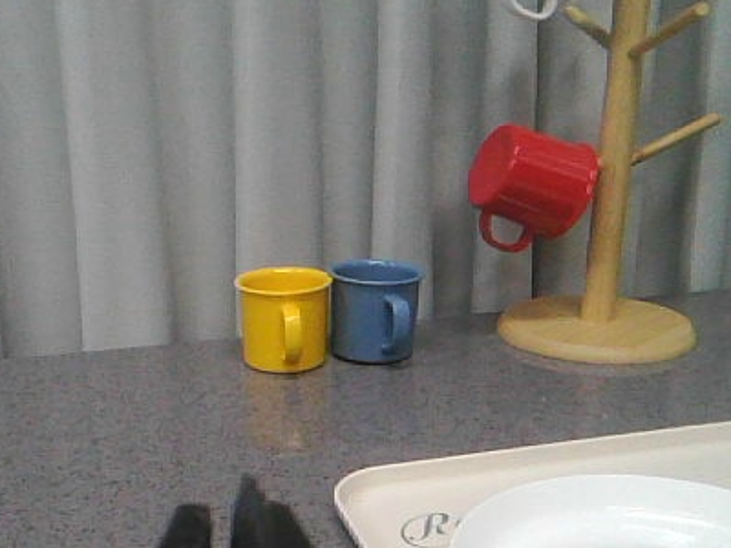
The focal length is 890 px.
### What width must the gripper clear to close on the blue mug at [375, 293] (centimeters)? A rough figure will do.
approximately 7 cm

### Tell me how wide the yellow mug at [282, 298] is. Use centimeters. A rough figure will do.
approximately 7 cm

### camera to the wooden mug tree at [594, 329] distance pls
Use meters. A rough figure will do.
approximately 0.73 m

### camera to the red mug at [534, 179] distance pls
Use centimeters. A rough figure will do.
approximately 66 cm

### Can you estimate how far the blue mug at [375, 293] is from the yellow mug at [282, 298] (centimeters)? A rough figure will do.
approximately 7 cm

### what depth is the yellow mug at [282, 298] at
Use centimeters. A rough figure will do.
approximately 67 cm

